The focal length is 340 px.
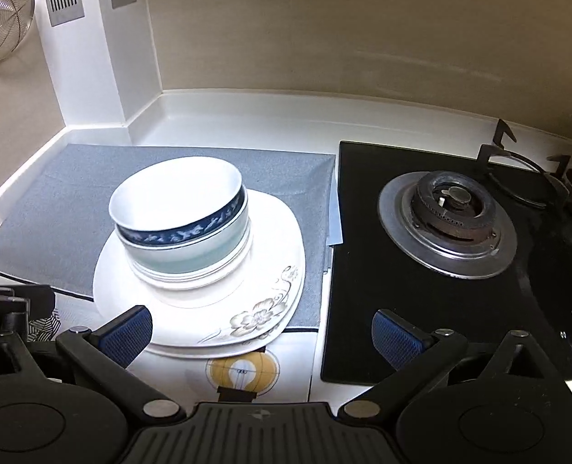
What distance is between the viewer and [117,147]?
21.43 inches

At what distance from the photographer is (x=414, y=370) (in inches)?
2.88

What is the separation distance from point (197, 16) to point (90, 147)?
0.307 m

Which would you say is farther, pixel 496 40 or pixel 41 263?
pixel 496 40

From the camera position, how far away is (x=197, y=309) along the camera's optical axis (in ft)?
0.999

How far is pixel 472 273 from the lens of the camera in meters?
0.352

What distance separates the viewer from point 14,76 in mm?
379

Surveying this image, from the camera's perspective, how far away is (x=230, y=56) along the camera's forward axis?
564 millimetres

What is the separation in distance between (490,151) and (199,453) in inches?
22.07

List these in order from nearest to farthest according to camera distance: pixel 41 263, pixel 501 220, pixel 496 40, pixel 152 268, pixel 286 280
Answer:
1. pixel 152 268
2. pixel 286 280
3. pixel 41 263
4. pixel 501 220
5. pixel 496 40

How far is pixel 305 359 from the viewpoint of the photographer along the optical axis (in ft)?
0.946

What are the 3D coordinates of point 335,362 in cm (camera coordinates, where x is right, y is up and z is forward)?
(4.5, -11.4, 28.4)

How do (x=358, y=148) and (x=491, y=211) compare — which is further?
(x=358, y=148)

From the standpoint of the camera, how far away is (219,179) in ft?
1.023

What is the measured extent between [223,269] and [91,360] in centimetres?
21.4

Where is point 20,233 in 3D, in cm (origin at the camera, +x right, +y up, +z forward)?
(-39.0, -0.2, 39.7)

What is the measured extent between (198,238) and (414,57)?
1.653 feet

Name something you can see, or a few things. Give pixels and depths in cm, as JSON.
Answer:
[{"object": "black hob", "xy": [449, 244], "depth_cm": 37.7}]
